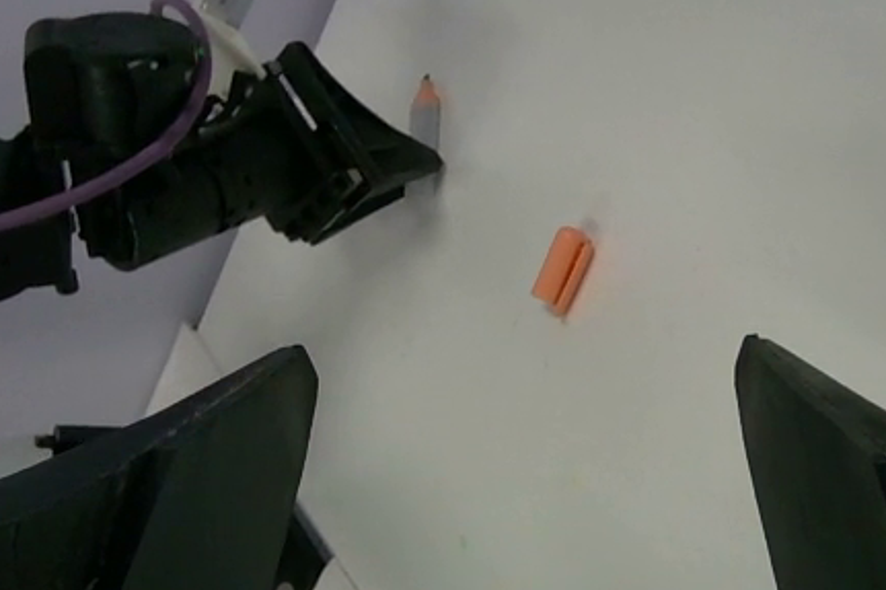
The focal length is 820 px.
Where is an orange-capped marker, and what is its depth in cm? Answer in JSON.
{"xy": [570, 257], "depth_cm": 40.7}
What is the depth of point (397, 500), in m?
0.476
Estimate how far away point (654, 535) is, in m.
0.343
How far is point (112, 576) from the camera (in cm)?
8.1
